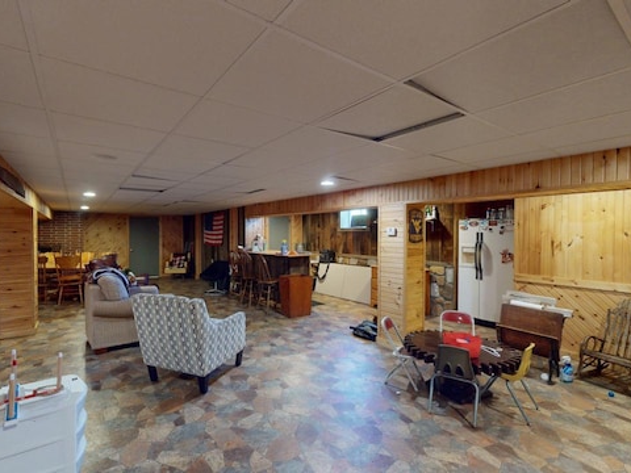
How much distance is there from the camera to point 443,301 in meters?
6.47

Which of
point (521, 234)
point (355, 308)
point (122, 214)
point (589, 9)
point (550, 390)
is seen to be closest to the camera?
point (589, 9)

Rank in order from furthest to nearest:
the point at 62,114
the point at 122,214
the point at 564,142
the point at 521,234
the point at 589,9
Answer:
the point at 122,214, the point at 521,234, the point at 564,142, the point at 62,114, the point at 589,9

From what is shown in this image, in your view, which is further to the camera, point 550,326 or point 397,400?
point 550,326

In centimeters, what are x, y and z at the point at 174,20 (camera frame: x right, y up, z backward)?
(-48, 72, -101)

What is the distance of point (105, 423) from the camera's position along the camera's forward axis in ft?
7.92

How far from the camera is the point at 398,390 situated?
3.21 metres

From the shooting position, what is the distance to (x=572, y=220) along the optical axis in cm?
448

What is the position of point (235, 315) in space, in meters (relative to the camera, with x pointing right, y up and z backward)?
(-0.93, -0.91, -3.52)

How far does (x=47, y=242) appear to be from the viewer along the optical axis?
8.74 meters

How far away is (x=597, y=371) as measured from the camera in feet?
12.7

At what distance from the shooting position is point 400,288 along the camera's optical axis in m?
4.57

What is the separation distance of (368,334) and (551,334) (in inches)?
83.3

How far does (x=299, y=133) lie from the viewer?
2243mm

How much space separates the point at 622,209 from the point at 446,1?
4431 mm

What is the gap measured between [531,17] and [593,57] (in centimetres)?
49

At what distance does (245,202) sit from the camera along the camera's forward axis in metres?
7.05

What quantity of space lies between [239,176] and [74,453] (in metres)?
2.98

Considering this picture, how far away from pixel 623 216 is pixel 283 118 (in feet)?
14.3

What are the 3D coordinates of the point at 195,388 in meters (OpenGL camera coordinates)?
(-1.23, -1.53, -3.06)

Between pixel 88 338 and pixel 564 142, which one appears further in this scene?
pixel 88 338

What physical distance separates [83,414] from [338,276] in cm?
635
